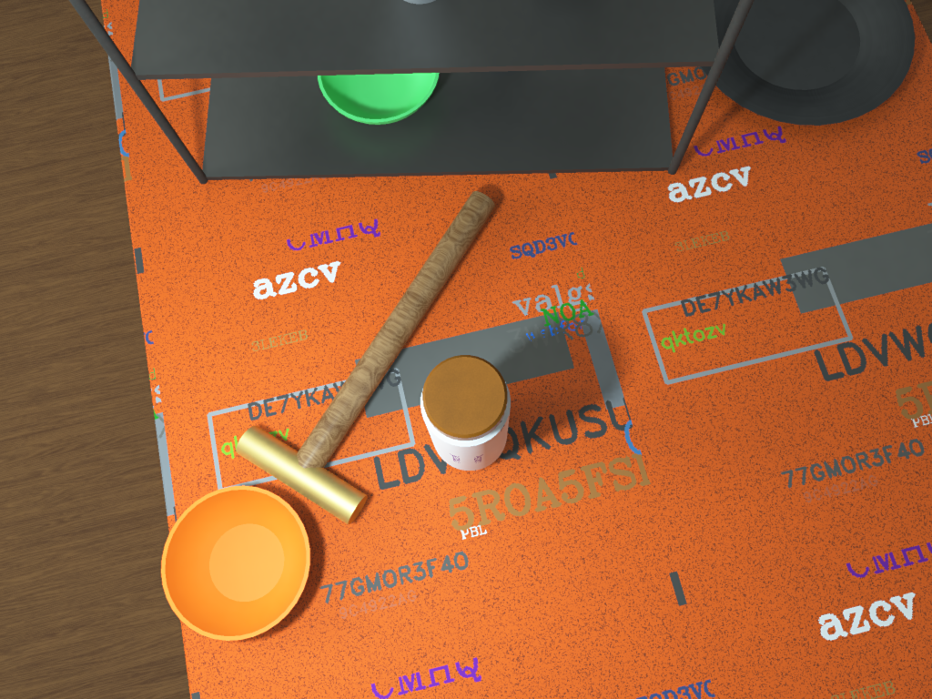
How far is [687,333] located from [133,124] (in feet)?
1.803

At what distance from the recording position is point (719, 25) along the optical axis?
2.498 ft

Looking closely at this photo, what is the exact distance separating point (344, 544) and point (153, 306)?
0.892 ft

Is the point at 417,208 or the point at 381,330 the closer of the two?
the point at 381,330

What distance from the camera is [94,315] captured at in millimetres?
1376

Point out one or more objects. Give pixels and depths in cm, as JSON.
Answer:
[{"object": "hammer", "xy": [364, 379], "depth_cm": 65.6}, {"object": "bowl", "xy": [236, 562], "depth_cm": 63.8}]

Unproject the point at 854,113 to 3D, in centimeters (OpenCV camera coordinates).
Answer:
(35.2, -21.4, 72.4)

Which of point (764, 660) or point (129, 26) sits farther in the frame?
point (129, 26)

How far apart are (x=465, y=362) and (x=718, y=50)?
0.941ft

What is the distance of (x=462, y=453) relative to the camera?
56.8 centimetres

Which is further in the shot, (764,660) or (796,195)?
(796,195)

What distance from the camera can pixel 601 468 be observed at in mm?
655

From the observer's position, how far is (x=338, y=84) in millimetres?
746

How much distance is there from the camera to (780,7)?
77.1cm

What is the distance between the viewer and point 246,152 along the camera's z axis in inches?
29.17

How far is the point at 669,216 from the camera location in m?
0.717

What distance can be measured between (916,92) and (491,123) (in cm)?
39.8

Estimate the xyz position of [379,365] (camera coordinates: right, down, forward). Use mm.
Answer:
(-72, 13, 660)
